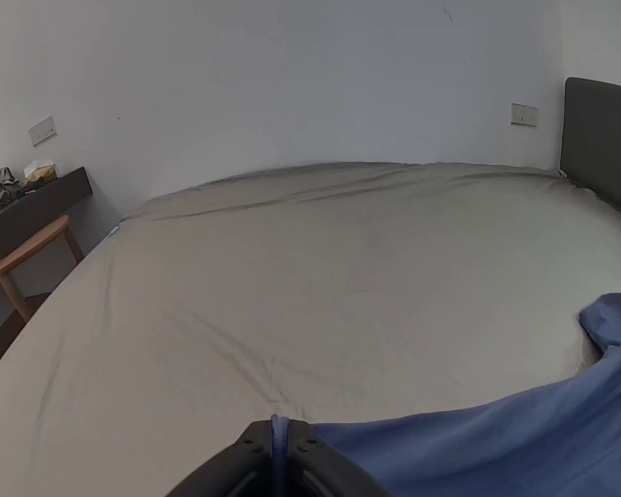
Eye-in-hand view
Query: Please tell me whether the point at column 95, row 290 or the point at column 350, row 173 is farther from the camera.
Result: The point at column 350, row 173
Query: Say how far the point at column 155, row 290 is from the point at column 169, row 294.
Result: About 4.4 cm
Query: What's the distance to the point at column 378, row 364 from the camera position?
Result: About 34.3 cm
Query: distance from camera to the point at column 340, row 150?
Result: About 116.2 cm
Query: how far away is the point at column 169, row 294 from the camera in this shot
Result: About 51.8 cm
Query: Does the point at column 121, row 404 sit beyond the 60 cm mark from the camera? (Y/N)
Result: N
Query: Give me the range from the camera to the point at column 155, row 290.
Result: About 53.4 cm
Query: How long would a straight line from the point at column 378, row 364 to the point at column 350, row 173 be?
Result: About 82.4 cm
